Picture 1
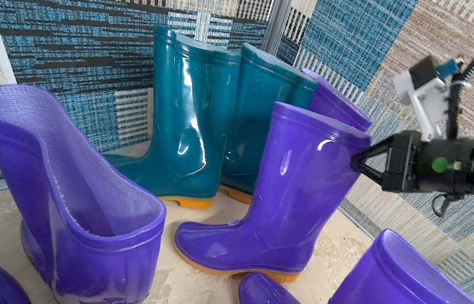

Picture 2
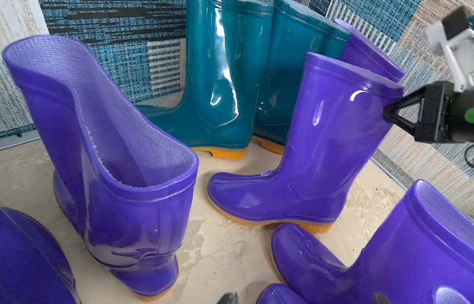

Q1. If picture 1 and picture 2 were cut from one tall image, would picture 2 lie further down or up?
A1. Down

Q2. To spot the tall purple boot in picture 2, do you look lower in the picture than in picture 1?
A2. No

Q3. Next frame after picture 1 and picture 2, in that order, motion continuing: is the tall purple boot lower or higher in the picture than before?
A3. Higher

